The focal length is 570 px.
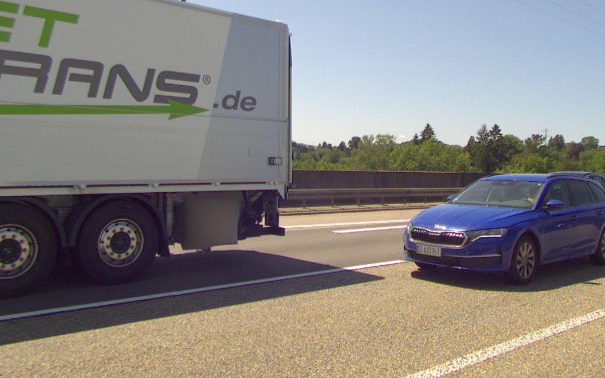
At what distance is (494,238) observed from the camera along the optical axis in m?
7.36

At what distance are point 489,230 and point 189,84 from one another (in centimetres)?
447

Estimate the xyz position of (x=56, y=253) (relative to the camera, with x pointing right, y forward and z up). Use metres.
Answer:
(-3.73, 8.80, -0.94)

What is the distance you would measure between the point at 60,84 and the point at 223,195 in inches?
119

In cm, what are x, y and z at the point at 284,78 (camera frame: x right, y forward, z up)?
(-28, 884, 165)

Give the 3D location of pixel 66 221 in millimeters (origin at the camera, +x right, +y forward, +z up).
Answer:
(-2955, 7256, -391)

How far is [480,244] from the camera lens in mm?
7396

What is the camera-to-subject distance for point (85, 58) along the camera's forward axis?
690 centimetres

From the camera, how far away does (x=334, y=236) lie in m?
12.8

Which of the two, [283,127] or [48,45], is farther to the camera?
[283,127]

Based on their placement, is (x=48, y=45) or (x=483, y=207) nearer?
(x=48, y=45)

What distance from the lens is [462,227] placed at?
7.55 meters

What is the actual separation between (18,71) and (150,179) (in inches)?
77.5

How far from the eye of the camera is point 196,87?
25.8ft

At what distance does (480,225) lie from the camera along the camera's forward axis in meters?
7.48

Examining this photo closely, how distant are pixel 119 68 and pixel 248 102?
6.54 ft

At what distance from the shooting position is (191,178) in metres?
7.90

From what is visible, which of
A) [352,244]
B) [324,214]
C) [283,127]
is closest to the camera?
[283,127]

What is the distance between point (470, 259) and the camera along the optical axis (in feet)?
24.4

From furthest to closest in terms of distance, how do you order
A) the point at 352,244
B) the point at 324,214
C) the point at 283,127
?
1. the point at 324,214
2. the point at 352,244
3. the point at 283,127

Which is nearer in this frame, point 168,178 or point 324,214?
point 168,178

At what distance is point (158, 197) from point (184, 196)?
1193 mm

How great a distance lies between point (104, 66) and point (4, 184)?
1775 mm
